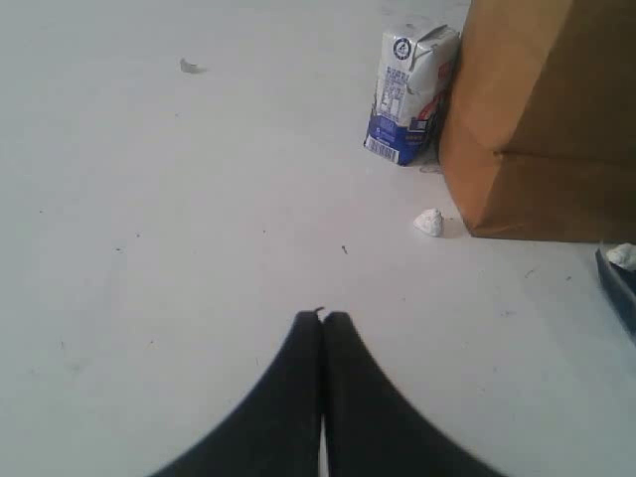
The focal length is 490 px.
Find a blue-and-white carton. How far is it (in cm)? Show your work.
Location: (409, 94)
Endpoints: (399, 164), (424, 25)
Span in pixels = √((424 - 399)² + (164 - 25)²) = 141 px
Actual span ≈ 10.6 cm
Depth = focal length × actual span / span in pixels = 490 × 10.6 / 141 = 36.8 cm
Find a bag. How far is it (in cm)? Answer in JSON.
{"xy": [547, 119], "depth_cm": 27.2}
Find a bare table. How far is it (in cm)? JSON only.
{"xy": [150, 199], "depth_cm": 34.6}
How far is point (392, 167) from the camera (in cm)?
39.9
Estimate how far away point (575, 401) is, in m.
0.258
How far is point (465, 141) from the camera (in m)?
0.335
